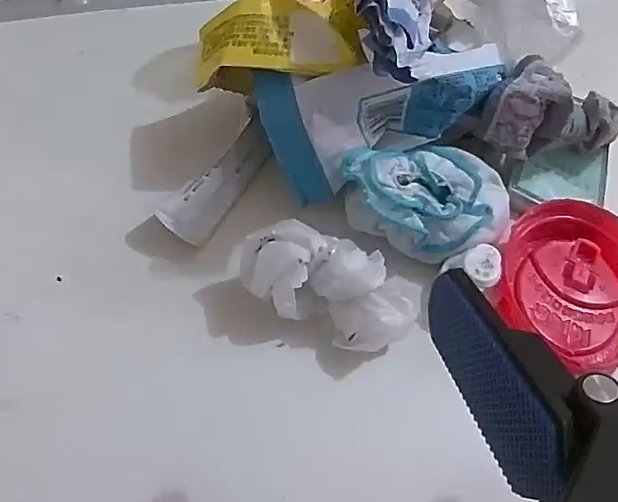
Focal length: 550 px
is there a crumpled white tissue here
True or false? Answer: True
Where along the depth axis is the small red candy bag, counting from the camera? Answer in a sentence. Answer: This photo doesn't show any small red candy bag.
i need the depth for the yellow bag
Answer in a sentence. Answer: I'd say 21.9 cm.
